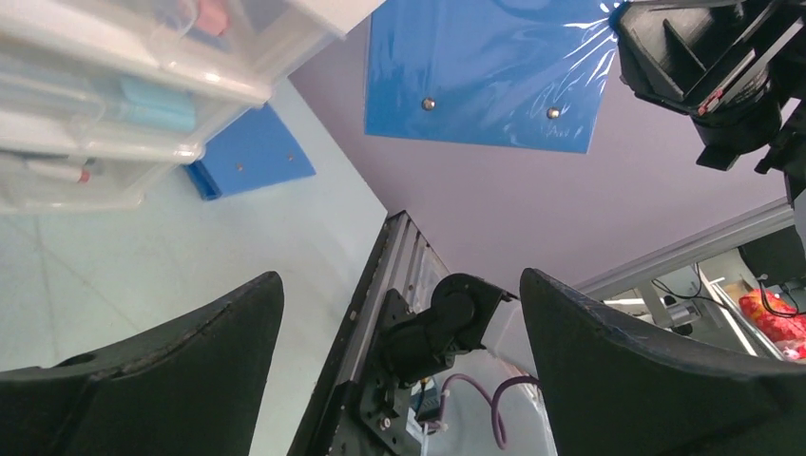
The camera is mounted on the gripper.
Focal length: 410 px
Measured only along the gripper's pointing direction, how far away from the fingertips is the blue folder at x=253, y=159? Reply in plain English.
Still 22.5 centimeters.
The blue folder at x=253, y=159 left of the gripper? True or false?
true
